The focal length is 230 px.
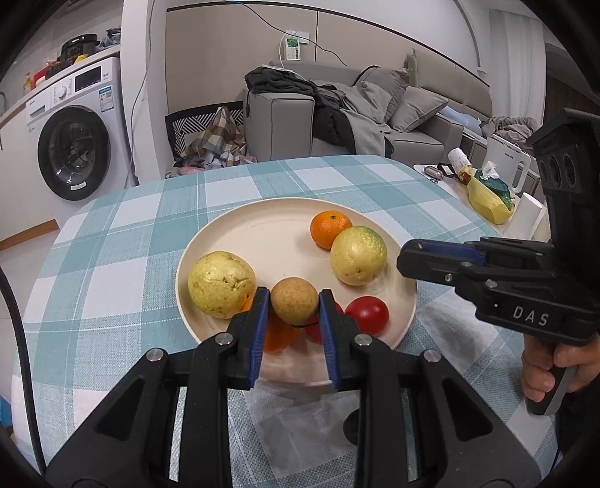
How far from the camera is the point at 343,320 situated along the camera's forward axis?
94 millimetres

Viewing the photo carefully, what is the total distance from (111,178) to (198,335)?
3.675 ft

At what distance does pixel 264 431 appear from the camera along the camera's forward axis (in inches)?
3.99

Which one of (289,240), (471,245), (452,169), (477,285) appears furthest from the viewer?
(452,169)

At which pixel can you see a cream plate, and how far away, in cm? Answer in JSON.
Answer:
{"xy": [262, 240], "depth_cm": 23.1}

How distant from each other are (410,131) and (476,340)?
1472 mm

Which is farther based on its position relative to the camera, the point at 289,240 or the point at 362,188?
the point at 362,188

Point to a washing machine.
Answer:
(75, 138)

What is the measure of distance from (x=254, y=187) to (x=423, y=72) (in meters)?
2.086

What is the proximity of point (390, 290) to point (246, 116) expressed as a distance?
134.3 centimetres

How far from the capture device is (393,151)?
1.059 m

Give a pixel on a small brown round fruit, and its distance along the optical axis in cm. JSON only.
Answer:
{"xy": [294, 304], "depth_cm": 10.8}

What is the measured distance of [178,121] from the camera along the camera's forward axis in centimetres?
121.7

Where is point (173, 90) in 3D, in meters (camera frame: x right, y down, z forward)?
(-0.776, -0.935, 1.131)

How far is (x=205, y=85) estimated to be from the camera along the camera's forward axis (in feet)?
3.907

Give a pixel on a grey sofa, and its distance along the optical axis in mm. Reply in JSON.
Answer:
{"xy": [412, 141], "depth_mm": 1085}

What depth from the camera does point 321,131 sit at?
90.4 centimetres

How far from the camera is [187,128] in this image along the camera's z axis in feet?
4.198

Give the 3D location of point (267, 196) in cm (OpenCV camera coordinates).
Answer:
(-3.6, -5.3, 31.4)

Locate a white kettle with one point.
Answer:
[506,161]

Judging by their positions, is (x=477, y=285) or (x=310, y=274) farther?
(x=310, y=274)

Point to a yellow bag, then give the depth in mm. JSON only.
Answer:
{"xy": [487, 198], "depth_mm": 446}

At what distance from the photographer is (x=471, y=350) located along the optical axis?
136mm
